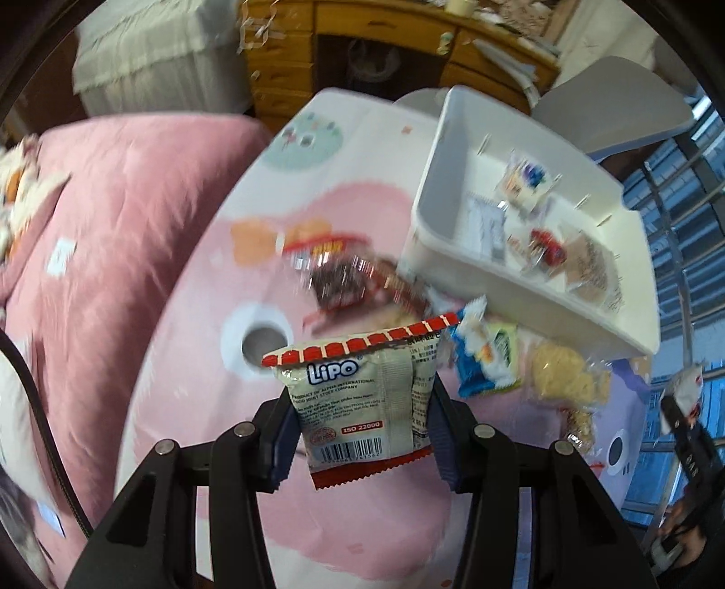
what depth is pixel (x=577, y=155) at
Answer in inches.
Pixel (x=577, y=155) sits about 10.0 in away.

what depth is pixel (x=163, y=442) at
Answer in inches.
Pixel (x=163, y=442) sits about 2.5 in away.

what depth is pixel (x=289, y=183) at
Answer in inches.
Pixel (x=289, y=183) sits about 11.3 in away.

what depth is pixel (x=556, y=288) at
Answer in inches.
Pixel (x=556, y=288) sits about 10.8 in away.

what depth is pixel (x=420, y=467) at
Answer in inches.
Pixel (x=420, y=467) sits about 8.1 in away.

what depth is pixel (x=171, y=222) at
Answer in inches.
Pixel (x=171, y=222) sits about 16.8 in away.

